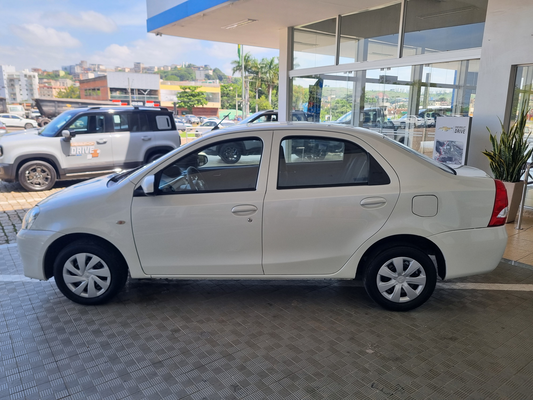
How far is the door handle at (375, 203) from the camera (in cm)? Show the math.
Endpoints: (360, 204), (386, 201)
Actual size ≈ 20.3 cm
Size in pixels = √((386 − 360)² + (204 − 201)²) = 26 px
Focal length ≈ 400 px
Depth = focal length × actual size / size in pixels = 400 × 20.3 / 26 = 312.3 cm
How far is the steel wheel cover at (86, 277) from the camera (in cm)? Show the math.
Endpoints: (62, 275), (110, 275)
Actual size ≈ 38.8 cm
Size in pixels = 110 − 62 = 48 px
Depth = focal length × actual size / size in pixels = 400 × 38.8 / 48 = 323.3 cm
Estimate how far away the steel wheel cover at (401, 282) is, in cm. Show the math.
Endpoints: (376, 279), (426, 279)
Actual size ≈ 40.2 cm
Size in pixels = 426 − 376 = 50 px
Depth = focal length × actual size / size in pixels = 400 × 40.2 / 50 = 321.6 cm
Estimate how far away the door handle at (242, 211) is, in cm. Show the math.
Endpoints: (231, 211), (257, 208)
Actual size ≈ 20.1 cm
Size in pixels = √((257 − 231)² + (211 − 208)²) = 26 px
Depth = focal length × actual size / size in pixels = 400 × 20.1 / 26 = 309.2 cm
